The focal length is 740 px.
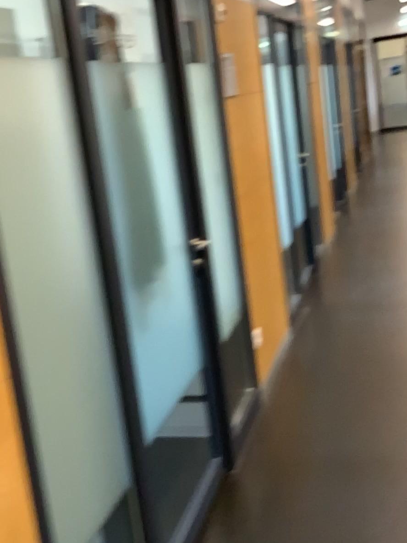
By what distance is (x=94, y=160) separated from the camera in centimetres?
206

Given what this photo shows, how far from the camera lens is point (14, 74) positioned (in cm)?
173

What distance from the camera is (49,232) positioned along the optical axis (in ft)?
6.02

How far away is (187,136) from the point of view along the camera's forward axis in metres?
3.10

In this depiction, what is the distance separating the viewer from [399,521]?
8.99 feet

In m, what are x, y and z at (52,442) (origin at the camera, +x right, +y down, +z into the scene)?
(-0.36, 0.41, 1.81)

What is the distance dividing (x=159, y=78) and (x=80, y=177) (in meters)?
0.93

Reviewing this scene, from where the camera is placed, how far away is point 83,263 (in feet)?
6.59

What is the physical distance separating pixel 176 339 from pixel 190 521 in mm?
690

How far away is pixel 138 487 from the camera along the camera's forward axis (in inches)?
89.3

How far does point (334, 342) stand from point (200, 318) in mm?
1763

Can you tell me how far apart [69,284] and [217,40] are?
6.81ft

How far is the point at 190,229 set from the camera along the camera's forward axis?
2.97 metres

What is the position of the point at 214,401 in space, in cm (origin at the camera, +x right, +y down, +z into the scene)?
(5, 55, 320)

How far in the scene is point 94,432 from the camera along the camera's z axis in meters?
2.03

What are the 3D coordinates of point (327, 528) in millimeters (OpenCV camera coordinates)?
(450, 928, 2749)
